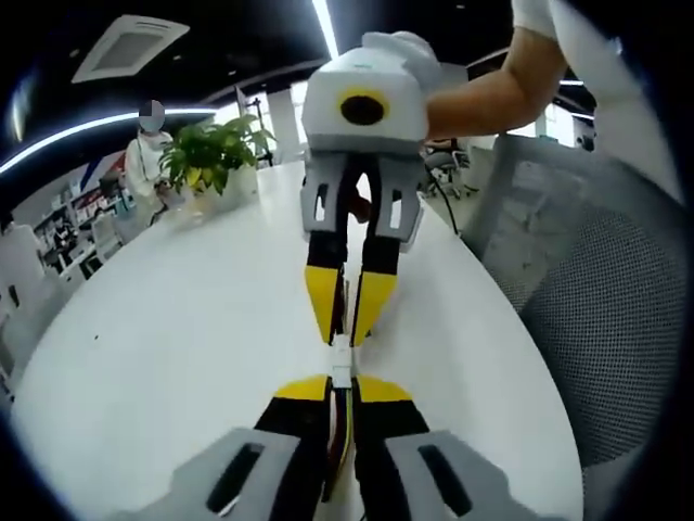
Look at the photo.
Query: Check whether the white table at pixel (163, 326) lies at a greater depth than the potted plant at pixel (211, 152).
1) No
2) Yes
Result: 1
